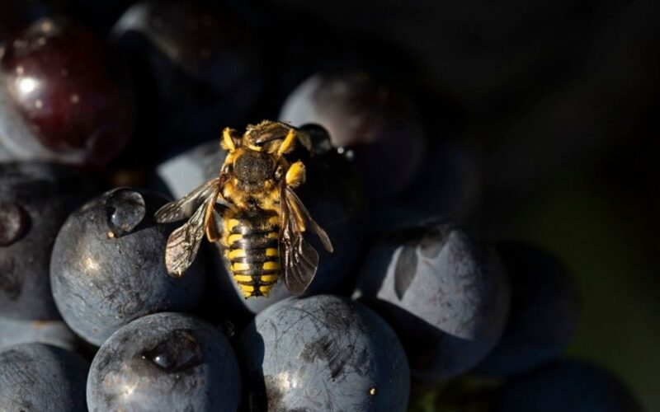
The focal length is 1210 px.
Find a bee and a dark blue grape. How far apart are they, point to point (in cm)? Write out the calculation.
Bee: at (250, 213), depth: about 9.9 cm
Dark blue grape: at (116, 266), depth: about 9.4 cm
Gap across the image: about 1.1 cm
Depth gap = 9.9 - 9.4 = 0.5 cm
Straight-line distance = sqrt(gap across the image^2 + depth gap^2) = sqrt(1.1^2 + 0.5^2) = 1.2 cm
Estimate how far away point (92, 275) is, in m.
0.095
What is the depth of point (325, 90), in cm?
11.5
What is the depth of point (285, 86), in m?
0.122
